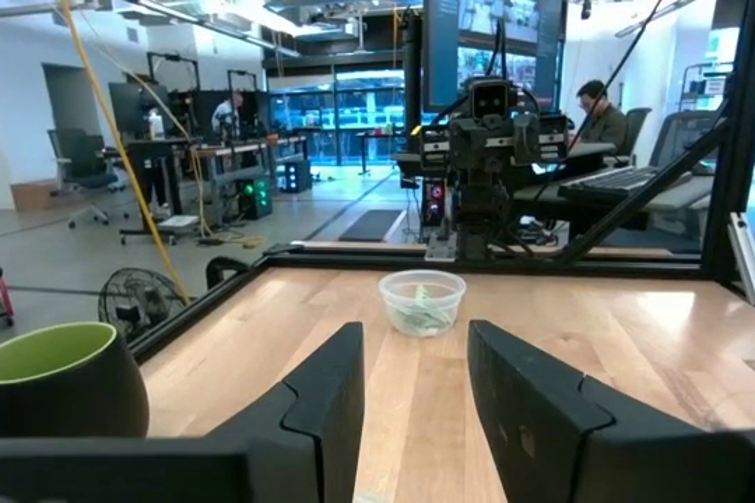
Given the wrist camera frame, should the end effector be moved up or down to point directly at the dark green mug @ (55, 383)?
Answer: down
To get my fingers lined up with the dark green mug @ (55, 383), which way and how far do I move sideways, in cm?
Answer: 20.9 cm left
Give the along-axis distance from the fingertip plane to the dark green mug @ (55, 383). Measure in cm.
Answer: about 14.0 cm
